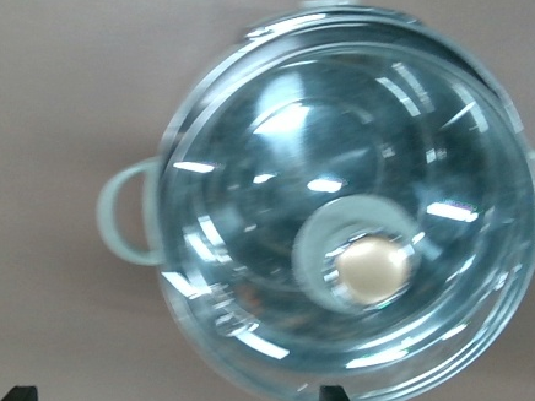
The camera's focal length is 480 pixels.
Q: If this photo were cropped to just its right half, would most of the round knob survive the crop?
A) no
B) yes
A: B)
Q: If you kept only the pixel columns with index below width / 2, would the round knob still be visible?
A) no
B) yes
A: A)
